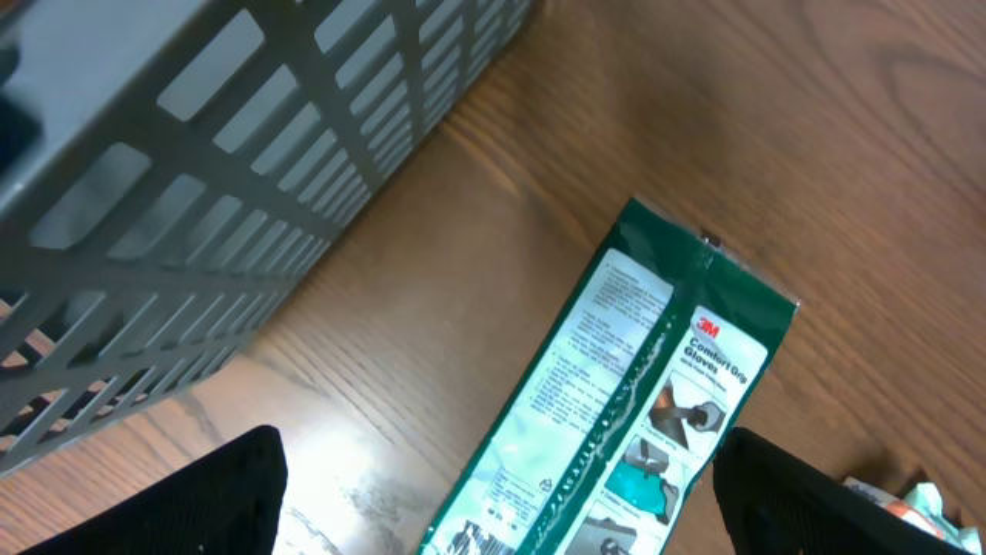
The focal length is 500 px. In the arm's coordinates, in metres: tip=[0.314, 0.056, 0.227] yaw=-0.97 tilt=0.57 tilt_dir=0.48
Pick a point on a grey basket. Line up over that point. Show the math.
Grey basket: pixel (187, 193)
Going straight down, the gripper lands at: (466, 369)
Error right in the picture: about -0.076 m
Error up in the picture: about 0.057 m
Picture right, in the arm's axes = (cos(yaw), sin(yaw)) = (cos(-0.97), sin(-0.97)) = (0.565, -0.825)
Picture up, in the arm's axes = (-sin(yaw), cos(yaw)) = (0.825, 0.565)
Move = error right * picture right + error up * picture up = -0.076 * (0.565, -0.825) + 0.057 * (0.825, 0.565) = (0.004, 0.095) m
New position = tip + move = (0.314, 0.056) + (0.004, 0.095) = (0.318, 0.151) m
Distance to move = sqrt(0.004^2 + 0.095^2) = 0.095 m
Lined up before the move (within 0.02 m)? 0.095 >= 0.02, so no
